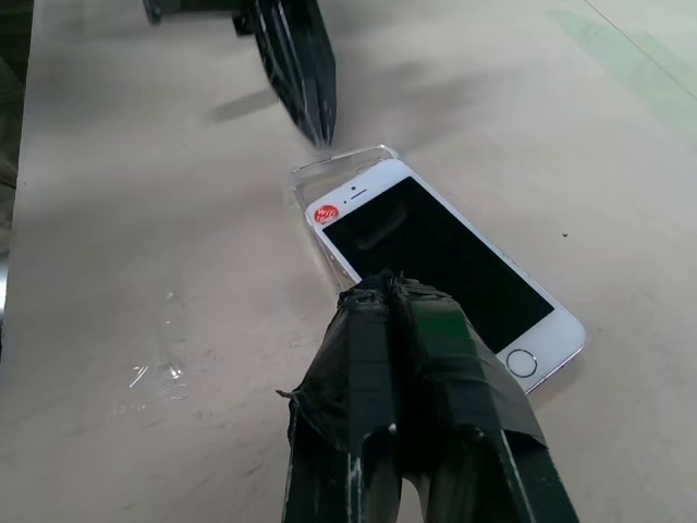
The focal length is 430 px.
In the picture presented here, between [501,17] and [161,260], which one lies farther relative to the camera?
[501,17]

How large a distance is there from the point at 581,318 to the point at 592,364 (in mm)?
19

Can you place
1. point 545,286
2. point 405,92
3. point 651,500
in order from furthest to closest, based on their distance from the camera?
point 405,92 > point 545,286 > point 651,500

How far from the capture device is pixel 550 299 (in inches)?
6.61

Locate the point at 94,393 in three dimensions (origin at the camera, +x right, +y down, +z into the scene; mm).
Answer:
(-94, 50, 160)

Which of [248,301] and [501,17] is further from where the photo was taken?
[501,17]

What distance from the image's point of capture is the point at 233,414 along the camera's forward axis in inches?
6.20

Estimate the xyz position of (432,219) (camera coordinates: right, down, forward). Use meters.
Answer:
(0.040, -0.019, 0.192)

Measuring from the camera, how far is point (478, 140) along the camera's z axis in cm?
22.8

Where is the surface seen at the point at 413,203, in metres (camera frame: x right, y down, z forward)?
(0.032, -0.026, 0.197)

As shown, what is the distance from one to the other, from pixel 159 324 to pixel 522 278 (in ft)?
0.487

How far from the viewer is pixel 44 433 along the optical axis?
0.500 feet

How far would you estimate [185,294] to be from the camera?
0.182m

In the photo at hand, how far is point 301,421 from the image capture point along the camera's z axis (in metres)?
0.062

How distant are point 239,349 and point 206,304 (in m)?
0.025

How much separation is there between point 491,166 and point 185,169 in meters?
0.155

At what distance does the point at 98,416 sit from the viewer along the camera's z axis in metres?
0.156

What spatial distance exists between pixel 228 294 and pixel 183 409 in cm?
4.9

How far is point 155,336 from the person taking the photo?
173 mm

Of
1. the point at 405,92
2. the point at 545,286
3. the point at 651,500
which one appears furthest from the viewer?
the point at 405,92

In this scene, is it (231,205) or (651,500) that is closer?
(651,500)

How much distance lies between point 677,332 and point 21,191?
30.2 centimetres

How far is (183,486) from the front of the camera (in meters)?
0.144
